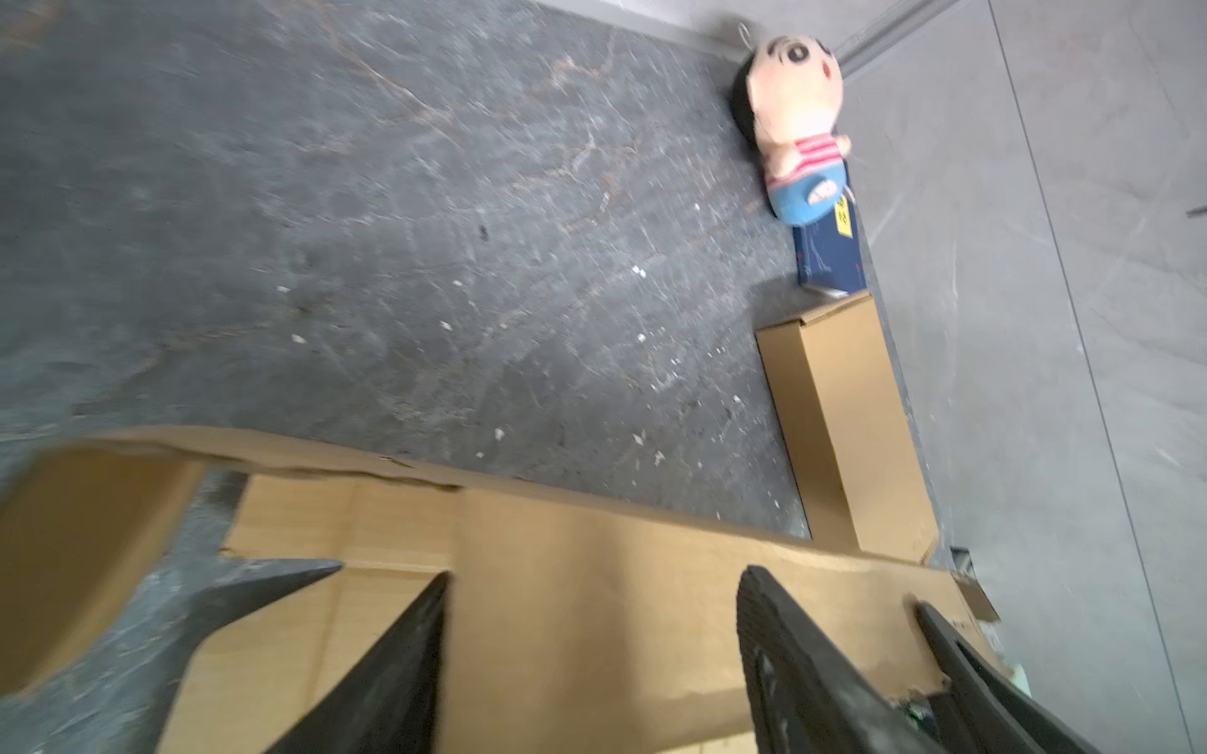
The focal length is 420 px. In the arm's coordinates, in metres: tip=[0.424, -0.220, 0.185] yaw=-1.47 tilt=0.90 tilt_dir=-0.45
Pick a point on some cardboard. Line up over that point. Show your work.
Cardboard: at (865, 498)
Spot straight below the gripper: (426, 530)
Gap right in the image ≈ 0.393 m
Gap up in the image ≈ 0.007 m
Image right, in the arm's axes = (cos(yaw), sin(yaw)) = (cos(-1.47), sin(-1.47)) = (0.101, -0.995)
Image up, in the arm's axes = (-sin(yaw), cos(yaw)) = (0.995, 0.101)
Move = gap right · image right + gap up · image up = 0.393 · (0.101, -0.995) + 0.007 · (0.995, 0.101) = (0.047, -0.390) m
Target = tip + move = (0.424, -0.220) + (0.047, -0.390) = (0.471, -0.610) m
Distance to move = √(0.047² + (-0.390)²) = 0.393 m
Lined up already (within 0.02 m)? 0.393 ≥ 0.02, so no
